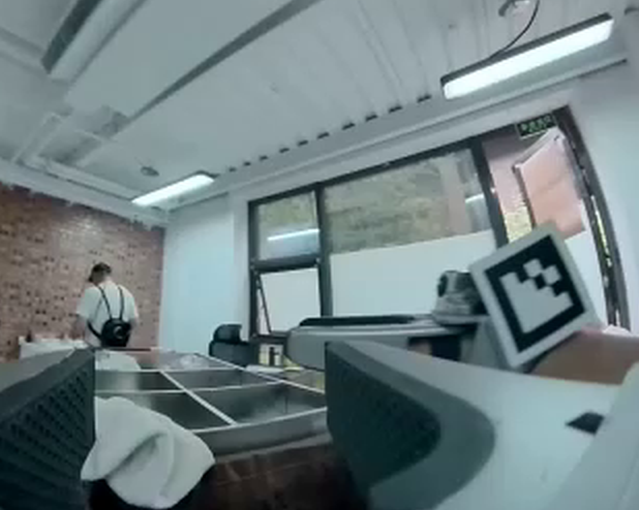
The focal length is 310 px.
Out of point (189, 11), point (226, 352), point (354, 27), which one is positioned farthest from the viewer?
point (226, 352)

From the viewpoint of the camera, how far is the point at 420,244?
3.33 meters

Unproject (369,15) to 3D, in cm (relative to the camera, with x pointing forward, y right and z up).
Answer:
(178.5, 43.5, 155.8)

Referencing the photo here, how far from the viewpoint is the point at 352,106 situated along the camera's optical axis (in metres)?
2.83

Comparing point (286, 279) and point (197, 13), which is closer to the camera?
point (197, 13)

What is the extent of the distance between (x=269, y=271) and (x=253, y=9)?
3.01 metres

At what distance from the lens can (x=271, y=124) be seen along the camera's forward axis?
296.8 cm

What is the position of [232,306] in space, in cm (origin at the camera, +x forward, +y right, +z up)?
(389.3, -106.6, -68.0)

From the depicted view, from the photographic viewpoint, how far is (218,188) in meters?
3.96

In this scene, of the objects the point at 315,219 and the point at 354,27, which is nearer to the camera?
the point at 354,27

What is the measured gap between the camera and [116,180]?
11.342 feet

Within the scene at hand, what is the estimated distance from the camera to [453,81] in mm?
1981

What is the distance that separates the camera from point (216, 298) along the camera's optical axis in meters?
4.01

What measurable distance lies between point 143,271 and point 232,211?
1.68 metres

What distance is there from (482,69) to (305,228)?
97.57 inches

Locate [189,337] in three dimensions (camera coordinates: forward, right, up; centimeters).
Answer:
(408.7, -173.2, -120.8)

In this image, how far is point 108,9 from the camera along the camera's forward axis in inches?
37.91

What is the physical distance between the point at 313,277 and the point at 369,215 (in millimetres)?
935

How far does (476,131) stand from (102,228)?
181.91 inches

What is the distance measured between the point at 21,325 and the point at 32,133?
2.26 metres

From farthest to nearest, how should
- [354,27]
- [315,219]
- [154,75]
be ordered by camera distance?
[315,219]
[354,27]
[154,75]

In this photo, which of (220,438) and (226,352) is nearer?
(220,438)

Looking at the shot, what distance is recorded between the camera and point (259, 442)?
450 millimetres
